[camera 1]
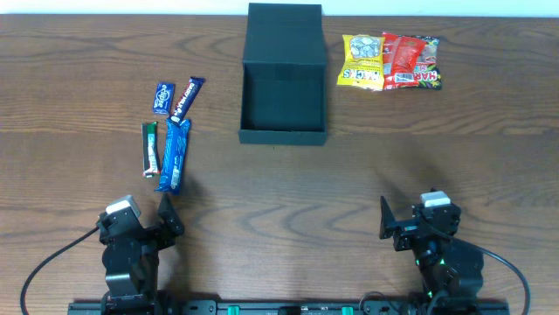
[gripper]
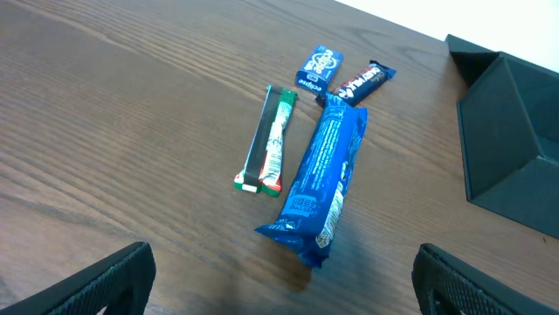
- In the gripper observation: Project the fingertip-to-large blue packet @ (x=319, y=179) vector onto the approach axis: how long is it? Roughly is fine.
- 11cm
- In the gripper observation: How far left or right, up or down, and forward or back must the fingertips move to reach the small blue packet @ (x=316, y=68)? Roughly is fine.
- 4cm right, 2cm up, 28cm forward
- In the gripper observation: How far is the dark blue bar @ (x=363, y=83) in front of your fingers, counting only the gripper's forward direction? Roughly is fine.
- 28cm
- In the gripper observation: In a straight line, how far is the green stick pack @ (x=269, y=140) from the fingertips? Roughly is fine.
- 17cm
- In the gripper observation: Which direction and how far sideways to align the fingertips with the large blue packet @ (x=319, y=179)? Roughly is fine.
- 3cm right
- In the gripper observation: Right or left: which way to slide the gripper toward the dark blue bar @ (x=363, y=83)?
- Right
